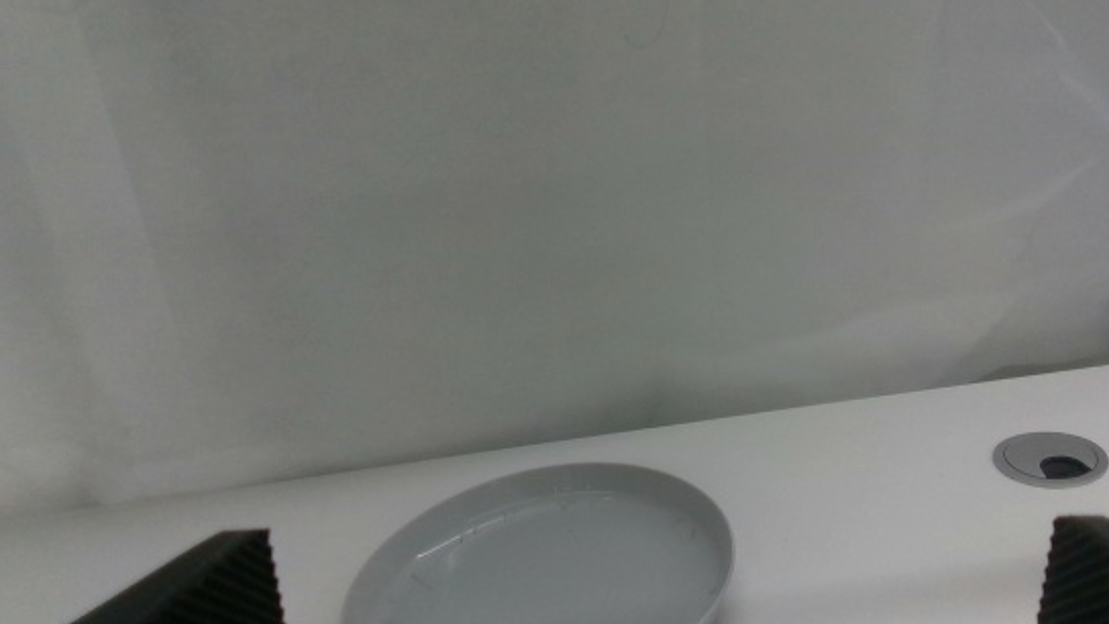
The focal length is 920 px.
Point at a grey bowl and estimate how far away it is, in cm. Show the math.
Location: (533, 602)
Opposite edges: (351, 588), (724, 588)
Span in pixels = 724 - 351 = 373 px
Actual span ~ 18.1 cm
Distance from the camera = focal length * actual span / span in pixels = 920 * 18.1 / 373 = 44.6 cm
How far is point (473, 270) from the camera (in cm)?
57.5
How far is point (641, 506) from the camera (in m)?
0.51
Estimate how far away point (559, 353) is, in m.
0.60
